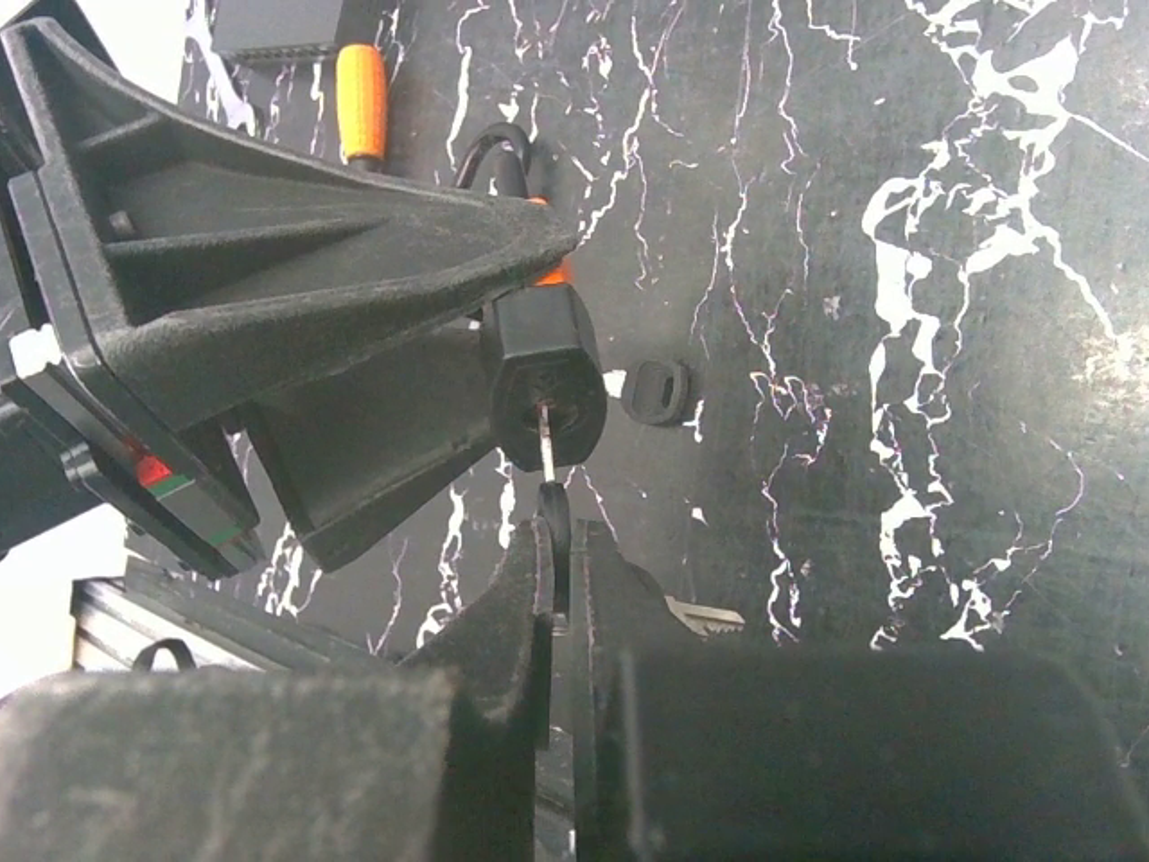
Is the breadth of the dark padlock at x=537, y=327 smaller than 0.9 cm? No
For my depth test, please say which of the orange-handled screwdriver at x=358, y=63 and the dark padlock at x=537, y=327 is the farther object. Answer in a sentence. It's the orange-handled screwdriver.
